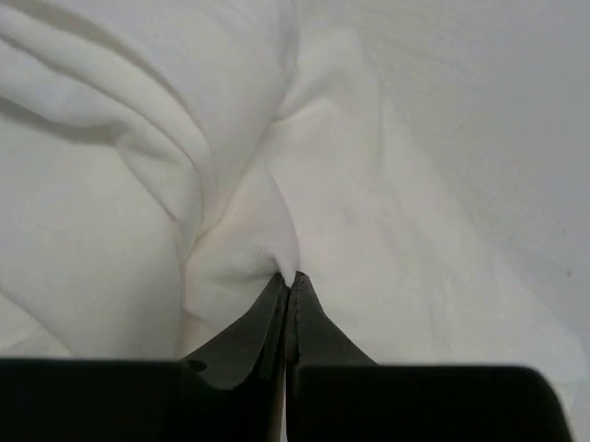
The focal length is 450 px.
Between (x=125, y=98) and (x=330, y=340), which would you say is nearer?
(x=330, y=340)

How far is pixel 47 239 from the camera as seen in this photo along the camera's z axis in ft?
0.559

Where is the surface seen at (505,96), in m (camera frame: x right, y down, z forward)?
(0.114, -0.067, 0.238)

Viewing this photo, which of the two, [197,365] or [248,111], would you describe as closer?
[197,365]

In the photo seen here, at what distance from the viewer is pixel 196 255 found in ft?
0.605

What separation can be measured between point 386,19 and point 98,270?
0.609 feet

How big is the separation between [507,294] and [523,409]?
218mm

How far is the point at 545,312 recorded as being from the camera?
22.8cm

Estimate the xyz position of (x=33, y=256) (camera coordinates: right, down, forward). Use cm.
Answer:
(-9.8, 1.4, 16.9)

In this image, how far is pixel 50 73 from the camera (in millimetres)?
165

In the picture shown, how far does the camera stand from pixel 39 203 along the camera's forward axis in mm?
175

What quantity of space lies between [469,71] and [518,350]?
5.86 inches

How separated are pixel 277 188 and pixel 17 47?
0.112 m

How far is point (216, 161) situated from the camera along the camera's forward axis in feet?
0.558

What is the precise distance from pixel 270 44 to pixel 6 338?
163 millimetres

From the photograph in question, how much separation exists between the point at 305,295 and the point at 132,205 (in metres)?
0.086

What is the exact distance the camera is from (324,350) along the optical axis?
0.084 m

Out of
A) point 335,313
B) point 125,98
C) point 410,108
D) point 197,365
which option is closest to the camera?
point 197,365

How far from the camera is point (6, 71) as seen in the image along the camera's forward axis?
0.166m

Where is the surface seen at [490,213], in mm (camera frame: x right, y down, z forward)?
(103, -4, 231)

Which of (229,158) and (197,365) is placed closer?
(197,365)

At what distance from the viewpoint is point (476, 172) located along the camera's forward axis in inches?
9.13

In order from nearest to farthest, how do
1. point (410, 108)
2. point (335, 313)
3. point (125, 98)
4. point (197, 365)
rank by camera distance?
point (197, 365), point (125, 98), point (335, 313), point (410, 108)
